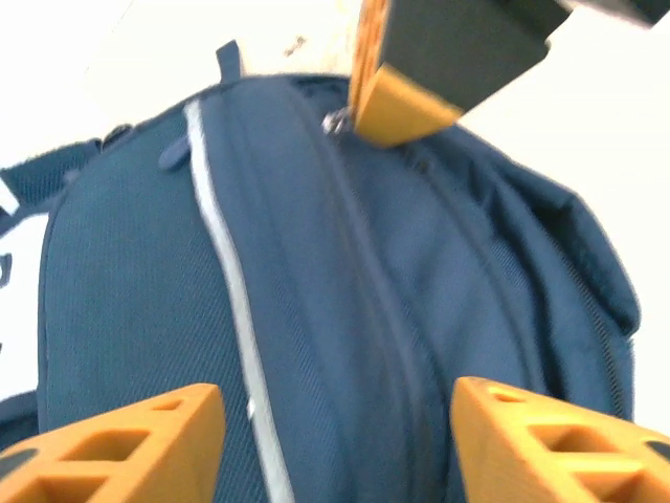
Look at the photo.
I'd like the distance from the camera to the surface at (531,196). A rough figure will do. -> 19 cm.
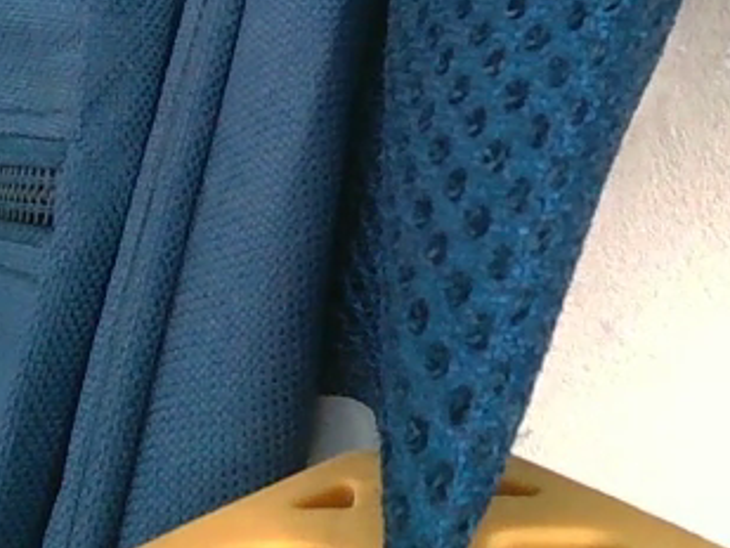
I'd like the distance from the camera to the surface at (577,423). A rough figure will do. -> 19 cm.
